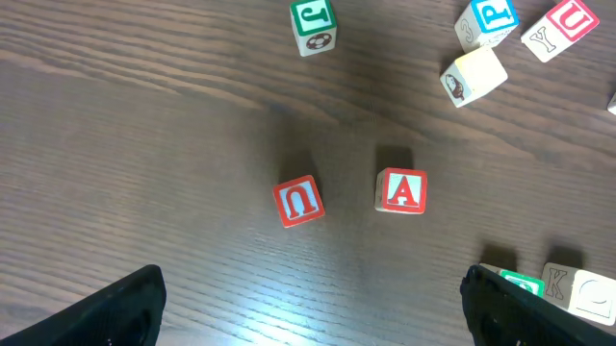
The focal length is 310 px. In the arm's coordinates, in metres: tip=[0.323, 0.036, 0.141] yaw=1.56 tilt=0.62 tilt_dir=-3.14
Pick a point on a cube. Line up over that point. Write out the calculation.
Cube: pixel (313, 19)
Where the gripper would land: (309, 248)
Error right in the picture ≈ 0.000 m
Error up in the picture ≈ 0.172 m
Picture right, in the arm's axes = (cos(yaw), sin(yaw)) = (cos(1.56), sin(1.56)) = (0.011, 1.000)
Picture up, in the arm's axes = (-sin(yaw), cos(yaw)) = (-1.000, 0.011)
Move = error right × picture right + error up × picture up = 0.000 × (0.011, 1.000) + 0.172 × (-1.000, 0.011) = (-0.172, 0.002) m
Target = tip + move = (0.323, 0.036) + (-0.172, 0.002) = (0.151, 0.038) m
Length of the move = √((-0.172)² + 0.002²) = 0.172 m
Lined up already (within 0.02 m)? 0.172 ≥ 0.02, so no
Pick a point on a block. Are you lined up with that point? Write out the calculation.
Block: pixel (295, 193)
Where the gripper would land: (309, 248)
Error right in the picture ≈ -0.010 m
Error up in the picture ≈ 0.040 m
Picture right, in the arm's axes = (cos(yaw), sin(yaw)) = (cos(1.56), sin(1.56)) = (0.011, 1.000)
Picture up, in the arm's axes = (-sin(yaw), cos(yaw)) = (-1.000, 0.011)
Move = error right × picture right + error up × picture up = -0.010 × (0.011, 1.000) + 0.040 × (-1.000, 0.011) = (-0.040, -0.010) m
Target = tip + move = (0.323, 0.036) + (-0.040, -0.010) = (0.283, 0.026) m
Length of the move = √((-0.040)² + (-0.010)²) = 0.041 m
Lined up (within 0.02 m)? 0.041 ≥ 0.02, so no
